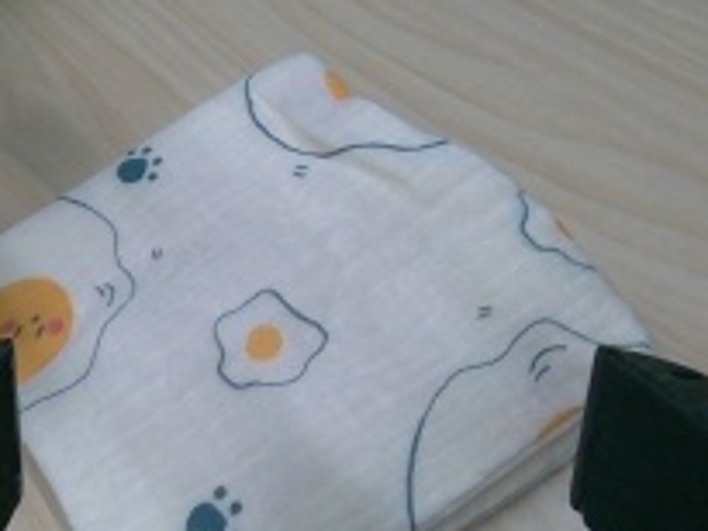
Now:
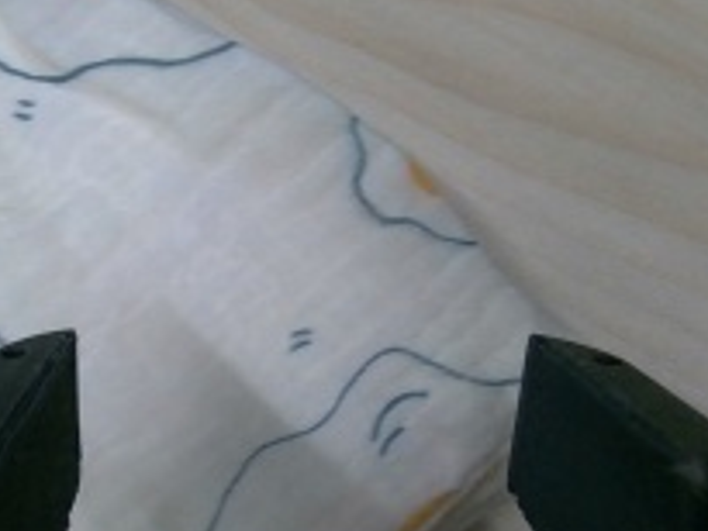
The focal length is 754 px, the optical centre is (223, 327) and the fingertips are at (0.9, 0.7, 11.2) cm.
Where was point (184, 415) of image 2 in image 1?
[408, 351]
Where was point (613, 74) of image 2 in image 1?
[682, 189]
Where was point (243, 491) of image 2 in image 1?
[447, 394]
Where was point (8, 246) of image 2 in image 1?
[289, 248]
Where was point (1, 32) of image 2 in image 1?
[284, 125]
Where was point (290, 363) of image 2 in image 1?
[478, 325]
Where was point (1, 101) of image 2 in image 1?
[284, 165]
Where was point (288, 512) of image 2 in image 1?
[476, 408]
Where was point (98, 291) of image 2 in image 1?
[350, 277]
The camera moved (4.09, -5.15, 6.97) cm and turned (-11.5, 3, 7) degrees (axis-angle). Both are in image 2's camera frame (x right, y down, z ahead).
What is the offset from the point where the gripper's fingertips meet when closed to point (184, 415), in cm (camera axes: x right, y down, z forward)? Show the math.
Match in image 1: (408, 351)
Lens distortion: small
Without the rotation = (408, 351) rotated by (11.5, -3, -7) degrees = (362, 179)
Parallax in y = 179 - 415 = -236 px
Pixels from centre = 179 - 327 = -148 px
Depth = (focal length * move down - pixels from centre * move ahead) / parallax = (754 * (-5.15) - (-148) * 6.97) / (-236) = (-3883.1 - (-1031.56)) / (-236) = -2851.54 / (-236) = 12.1 cm
Right of the camera = (x - centre x) * depth / focal length = (184 - 223) * 12.1 / 754 = -0.6 cm
Down from the camera = (y - centre y) * depth / focal length = (415 - 327) * 12.1 / 754 = 1.4 cm
From the fingertips = (right, down, depth) - fingertips = (-0.6, 1.4, 12.1) - (0.9, 0.7, 11.2) = (-1.5, 0.7, 0.9) cm
Would the fingertips close on that exact spot? maybe
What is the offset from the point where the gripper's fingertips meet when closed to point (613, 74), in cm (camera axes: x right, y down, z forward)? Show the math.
Match in image 1: (682, 189)
Lens distortion: small
Without the rotation = (682, 189) rotated by (11.5, -3, -7) degrees = (628, -25)
Parallax in y = -25 - 74 = -99 px
Pixels from centre = -25 - 327 = -352 px
Depth = (focal length * move down - pixels from centre * move ahead) / parallax = (754 * (-5.15) - (-352) * 6.97) / (-99) = (-3883.1 - (-2453.44)) / (-99) = -1429.66 / (-99) = 14.4 cm
Right of the camera = (x - centre x) * depth / focal length = (613 - 223) * 14.4 / 754 = 7.4 cm
Down from the camera = (y - centre y) * depth / focal length = (74 - 327) * 14.4 / 754 = -4.8 cm
From the fingertips = (right, down, depth) - fingertips = (7.4, -4.8, 14.4) - (0.9, 0.7, 11.2) = (6.5, -5.5, 3.2) cm
Would the fingertips close on that exact spot? no
